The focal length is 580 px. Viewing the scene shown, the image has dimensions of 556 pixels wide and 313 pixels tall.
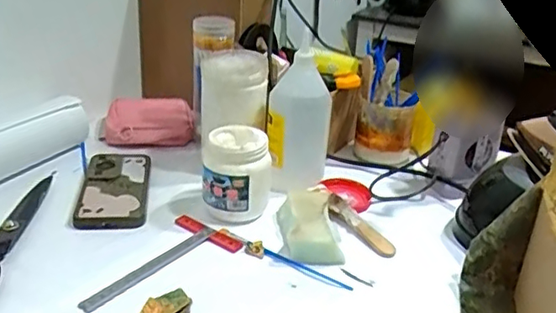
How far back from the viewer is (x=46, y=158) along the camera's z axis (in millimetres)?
776

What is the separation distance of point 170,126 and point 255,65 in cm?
17.4

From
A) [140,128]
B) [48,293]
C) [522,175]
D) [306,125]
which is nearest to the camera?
[48,293]

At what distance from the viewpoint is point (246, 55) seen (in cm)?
74.9

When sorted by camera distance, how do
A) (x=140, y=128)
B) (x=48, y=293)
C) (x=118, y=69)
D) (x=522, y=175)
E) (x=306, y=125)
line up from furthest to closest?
(x=118, y=69) → (x=140, y=128) → (x=306, y=125) → (x=522, y=175) → (x=48, y=293)

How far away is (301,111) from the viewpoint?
704 mm

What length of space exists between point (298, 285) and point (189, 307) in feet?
0.358

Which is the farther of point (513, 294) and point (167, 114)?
point (167, 114)

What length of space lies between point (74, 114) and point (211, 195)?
0.276 m

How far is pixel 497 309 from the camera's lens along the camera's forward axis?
55.4 centimetres

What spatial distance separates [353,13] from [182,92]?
3.249 feet

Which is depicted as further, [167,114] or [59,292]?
[167,114]

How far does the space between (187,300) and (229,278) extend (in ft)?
0.158

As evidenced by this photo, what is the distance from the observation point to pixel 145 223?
65.1 cm

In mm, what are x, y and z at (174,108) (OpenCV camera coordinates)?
(-158, -73, 886)

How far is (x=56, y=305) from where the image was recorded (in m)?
0.525

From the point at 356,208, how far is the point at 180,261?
0.744 ft

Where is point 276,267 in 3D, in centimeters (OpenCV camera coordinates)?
(-0.1, 11.3, 59.8)

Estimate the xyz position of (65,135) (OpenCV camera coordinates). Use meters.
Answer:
(-0.291, -0.028, 0.799)

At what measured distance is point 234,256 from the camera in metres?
0.608

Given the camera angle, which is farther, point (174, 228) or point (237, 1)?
point (237, 1)

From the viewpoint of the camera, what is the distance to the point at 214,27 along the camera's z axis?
78.7 cm

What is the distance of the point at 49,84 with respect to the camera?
665 millimetres
